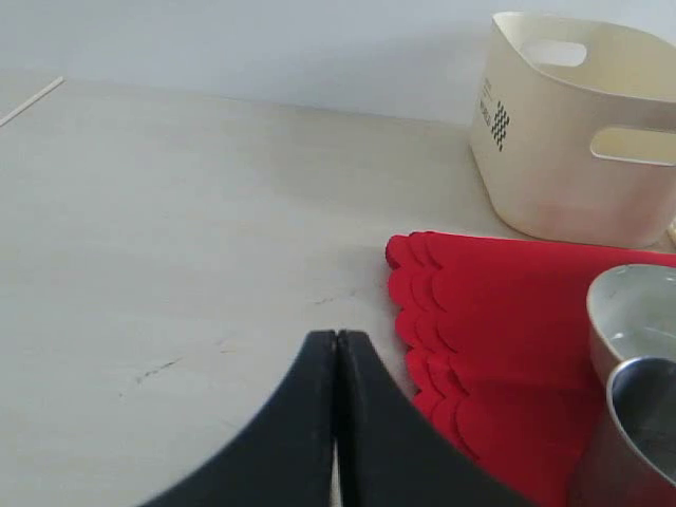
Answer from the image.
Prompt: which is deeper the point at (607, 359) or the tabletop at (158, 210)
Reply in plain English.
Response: That's the tabletop at (158, 210).

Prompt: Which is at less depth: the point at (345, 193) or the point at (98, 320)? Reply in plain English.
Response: The closer one is the point at (98, 320).

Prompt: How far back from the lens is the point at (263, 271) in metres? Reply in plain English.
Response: Somewhere near 0.402 meters.

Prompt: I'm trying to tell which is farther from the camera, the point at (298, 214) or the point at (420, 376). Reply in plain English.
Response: Probably the point at (298, 214).

